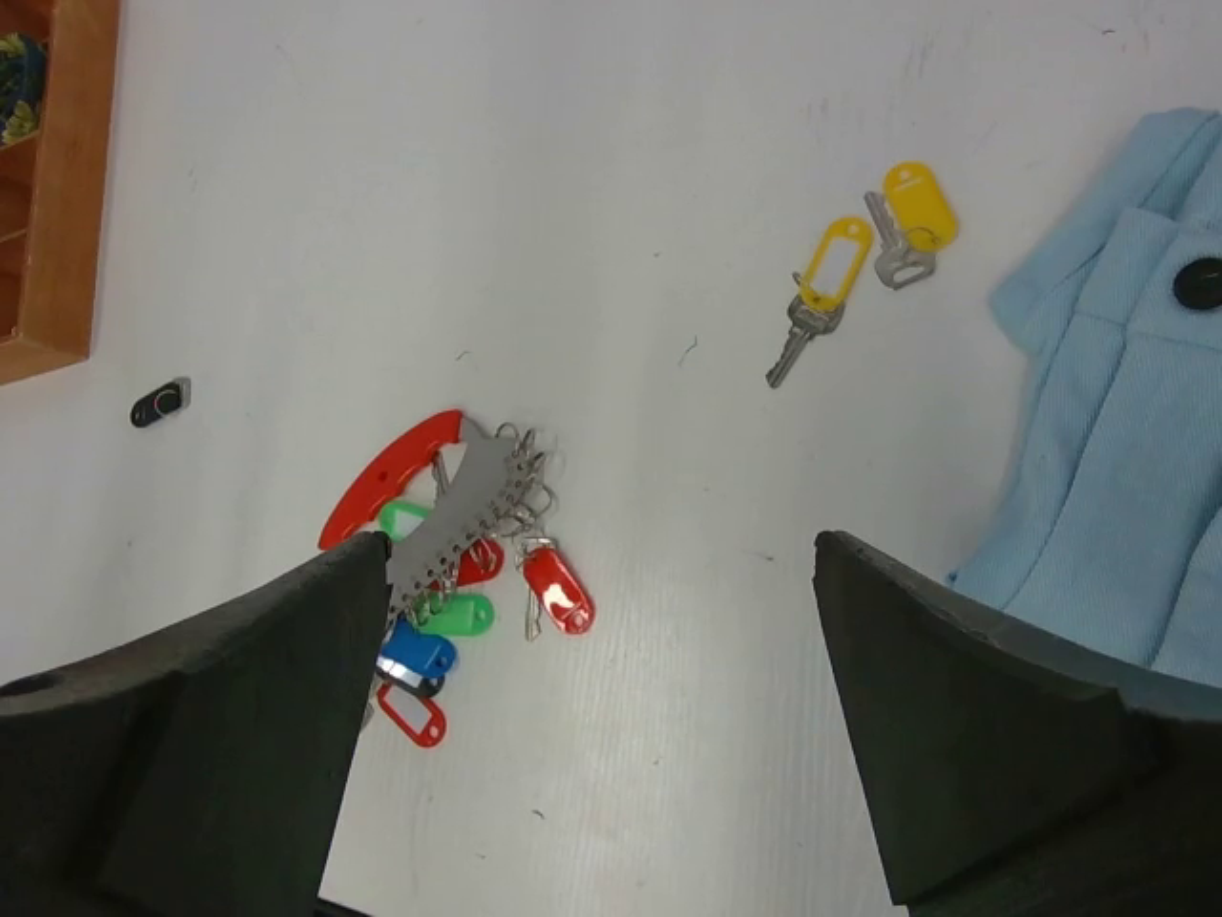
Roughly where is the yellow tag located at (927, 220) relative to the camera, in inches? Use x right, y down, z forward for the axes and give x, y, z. (5.7, -4.4, 13.4)
